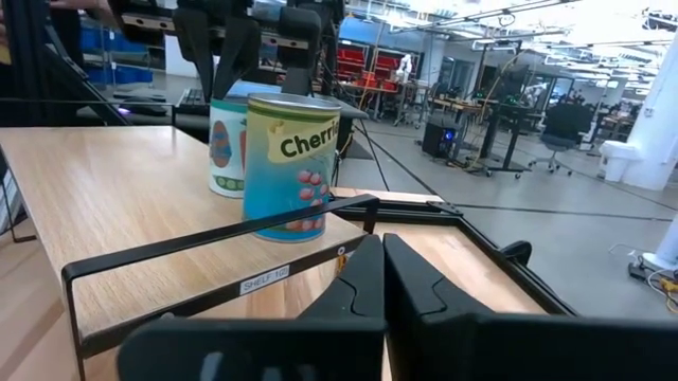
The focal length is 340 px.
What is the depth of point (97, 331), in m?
0.153
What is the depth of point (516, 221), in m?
3.240
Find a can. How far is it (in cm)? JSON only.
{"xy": [227, 110], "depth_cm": 29.2}
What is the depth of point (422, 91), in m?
5.269
